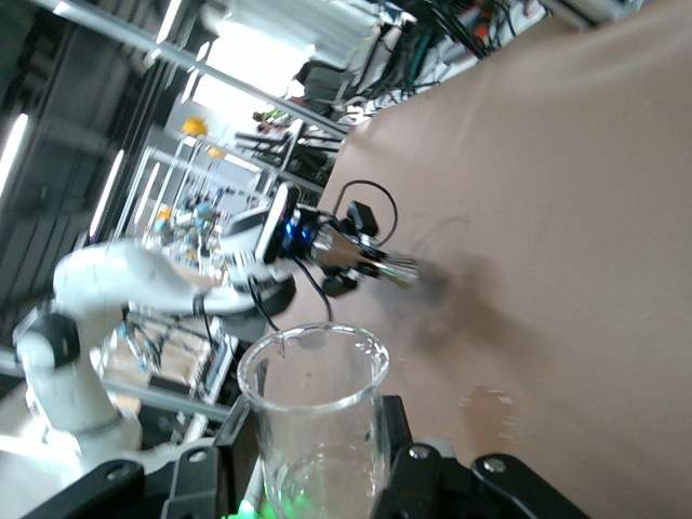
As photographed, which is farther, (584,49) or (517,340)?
(584,49)

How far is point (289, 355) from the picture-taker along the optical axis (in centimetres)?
16.5

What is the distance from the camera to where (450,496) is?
0.342 ft

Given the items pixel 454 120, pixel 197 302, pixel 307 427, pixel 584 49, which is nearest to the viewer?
pixel 307 427

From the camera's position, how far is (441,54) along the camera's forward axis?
0.919 m

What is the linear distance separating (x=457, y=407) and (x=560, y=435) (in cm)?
13.3

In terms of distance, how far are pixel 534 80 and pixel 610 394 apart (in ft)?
1.316

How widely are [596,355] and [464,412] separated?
158 millimetres

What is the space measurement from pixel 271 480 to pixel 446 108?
2.451 feet

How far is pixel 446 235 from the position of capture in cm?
60.0

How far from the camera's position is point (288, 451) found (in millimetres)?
139

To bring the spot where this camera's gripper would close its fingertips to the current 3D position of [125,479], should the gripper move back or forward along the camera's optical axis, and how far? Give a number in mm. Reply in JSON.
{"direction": "back", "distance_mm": 61}

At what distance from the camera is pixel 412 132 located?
894 mm

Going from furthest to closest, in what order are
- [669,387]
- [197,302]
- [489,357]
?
[197,302] > [489,357] > [669,387]

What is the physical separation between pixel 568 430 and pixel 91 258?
0.732m

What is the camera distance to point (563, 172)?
0.421m

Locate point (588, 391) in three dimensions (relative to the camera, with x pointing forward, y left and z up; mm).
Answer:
(313, -181, -99)

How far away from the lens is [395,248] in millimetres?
760

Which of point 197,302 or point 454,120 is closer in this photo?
point 197,302

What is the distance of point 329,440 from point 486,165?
0.507 meters

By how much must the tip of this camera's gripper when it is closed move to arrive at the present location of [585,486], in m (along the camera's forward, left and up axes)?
(0.126, -0.177, -0.098)

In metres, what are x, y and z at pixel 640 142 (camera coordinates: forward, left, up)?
(0.348, -0.245, 0.100)

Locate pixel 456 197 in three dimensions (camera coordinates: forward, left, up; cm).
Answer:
(60.9, -15.7, 9.3)

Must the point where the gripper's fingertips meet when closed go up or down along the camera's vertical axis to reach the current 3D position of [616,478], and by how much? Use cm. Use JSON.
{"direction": "down", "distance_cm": 8.4}

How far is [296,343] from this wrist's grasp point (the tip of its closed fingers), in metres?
0.029

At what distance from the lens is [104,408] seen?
2.809 ft

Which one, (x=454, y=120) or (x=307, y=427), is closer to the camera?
(x=307, y=427)
